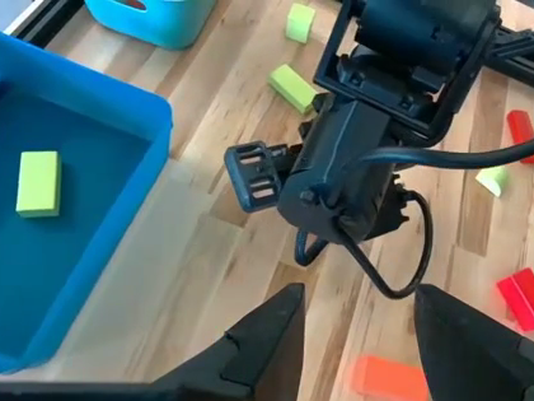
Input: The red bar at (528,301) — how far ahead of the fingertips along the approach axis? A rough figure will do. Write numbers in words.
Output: twenty-eight centimetres
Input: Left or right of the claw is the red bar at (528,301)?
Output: right
